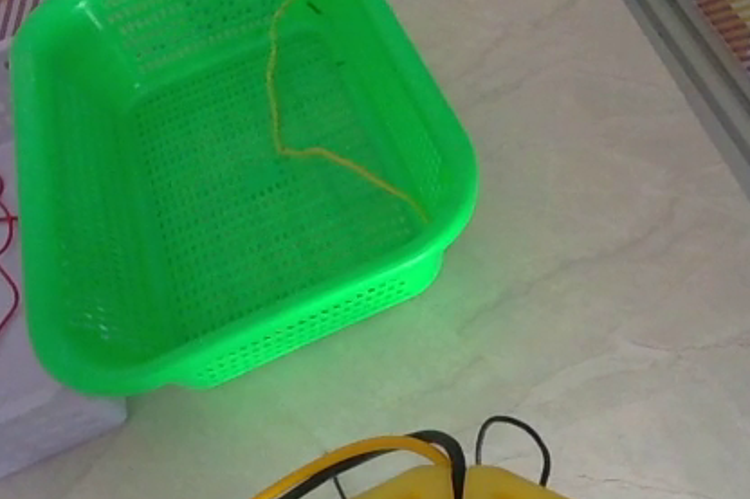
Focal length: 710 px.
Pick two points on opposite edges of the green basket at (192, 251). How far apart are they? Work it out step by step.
True size ≈ 26.4 cm
Edges: (21, 240), (420, 59)
Apparent size = sqrt((420 - 21)^2 + (240 - 59)^2) = 438 px
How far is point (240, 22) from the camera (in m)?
0.615
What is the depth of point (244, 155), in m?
0.555
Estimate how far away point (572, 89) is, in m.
0.543
